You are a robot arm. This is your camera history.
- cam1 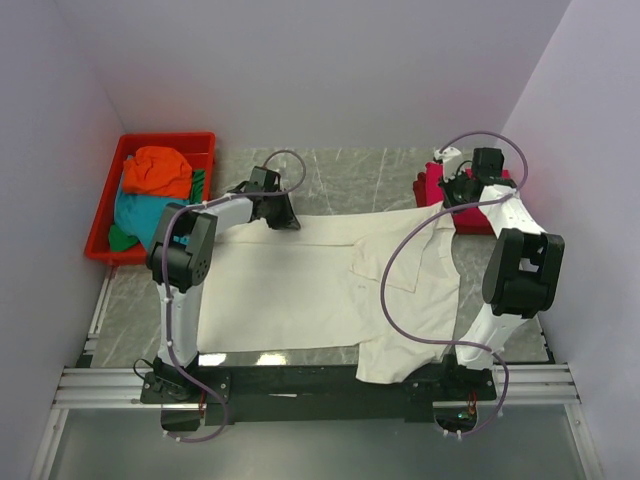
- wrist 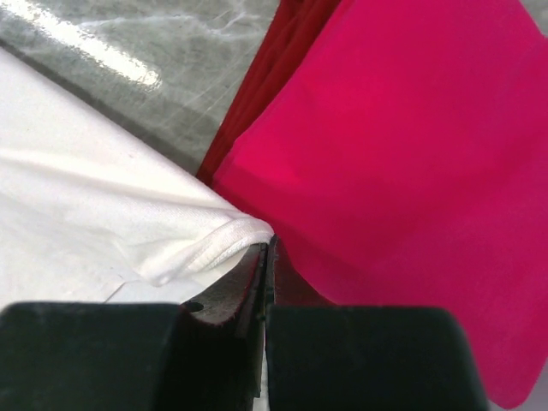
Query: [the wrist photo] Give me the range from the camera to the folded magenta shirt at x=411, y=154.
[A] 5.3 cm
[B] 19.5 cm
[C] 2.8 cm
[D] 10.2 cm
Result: B
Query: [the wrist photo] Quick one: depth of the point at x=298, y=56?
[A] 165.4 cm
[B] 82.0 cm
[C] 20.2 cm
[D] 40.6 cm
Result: C
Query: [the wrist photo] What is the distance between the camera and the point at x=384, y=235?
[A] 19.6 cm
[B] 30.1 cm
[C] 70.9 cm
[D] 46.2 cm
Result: A
